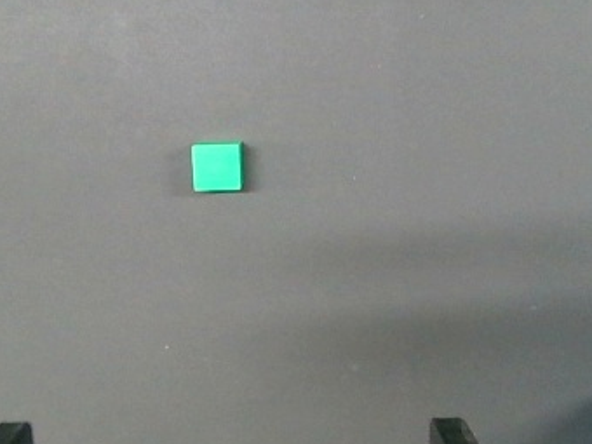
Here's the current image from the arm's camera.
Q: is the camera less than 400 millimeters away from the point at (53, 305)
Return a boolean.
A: False
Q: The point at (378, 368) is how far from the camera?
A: 578 millimeters
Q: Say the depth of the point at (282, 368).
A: 576 millimeters
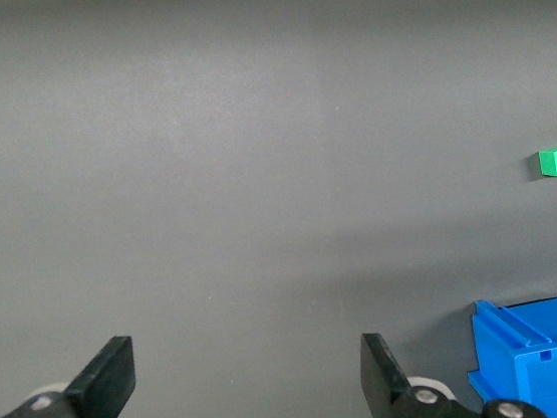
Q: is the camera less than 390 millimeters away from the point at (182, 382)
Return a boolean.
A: False
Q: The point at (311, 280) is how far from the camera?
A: 592 millimeters
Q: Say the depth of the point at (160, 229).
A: 581 millimeters
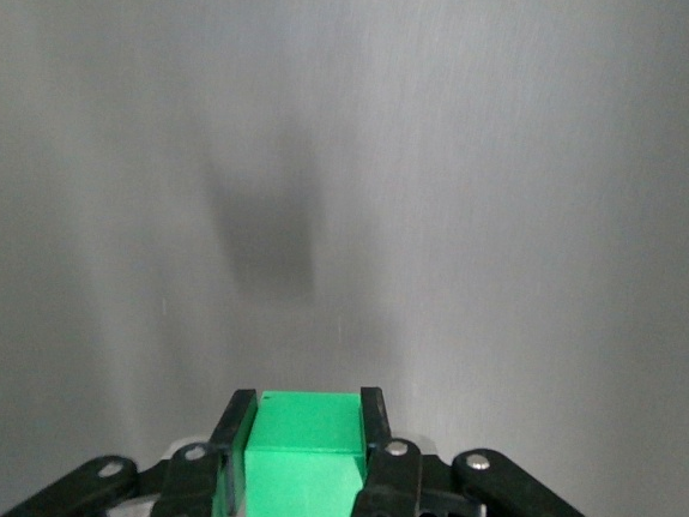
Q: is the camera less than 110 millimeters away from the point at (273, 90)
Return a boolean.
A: False
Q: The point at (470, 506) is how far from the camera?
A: 103 millimeters
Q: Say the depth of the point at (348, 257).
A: 227 millimeters
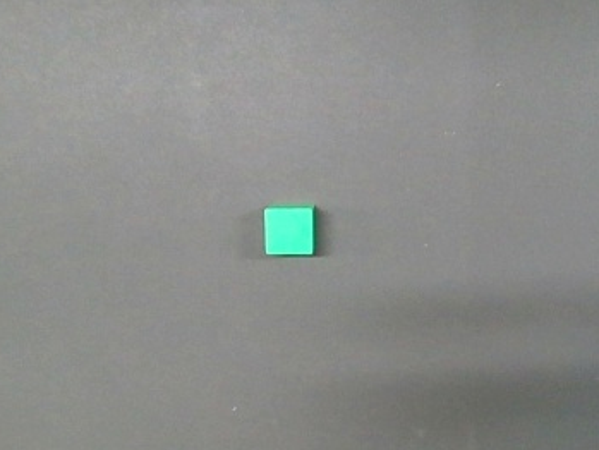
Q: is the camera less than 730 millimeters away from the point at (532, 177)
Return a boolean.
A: True
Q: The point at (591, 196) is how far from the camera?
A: 518 millimeters
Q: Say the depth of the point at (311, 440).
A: 558 millimeters
